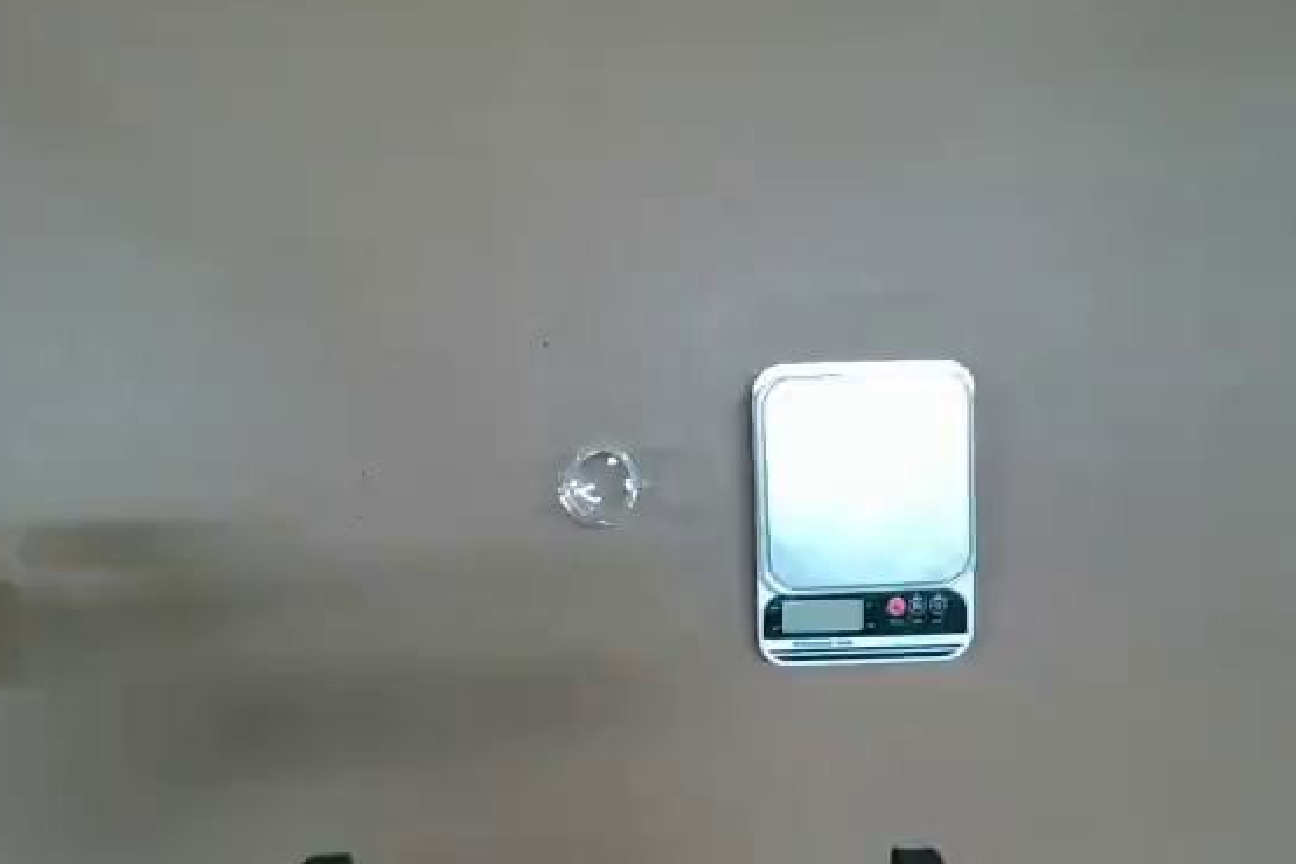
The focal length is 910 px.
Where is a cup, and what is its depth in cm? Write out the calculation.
Pixel: (598, 486)
Edges: (556, 488), (640, 488)
Apparent size = 640 - 556 = 84 px
True size: about 5.8 cm
Depth = focal length * true size / apparent size = 910 * 5.8 / 84 = 62.8 cm
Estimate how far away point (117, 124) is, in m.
0.59
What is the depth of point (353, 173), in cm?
60.0
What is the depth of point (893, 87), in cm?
59.6
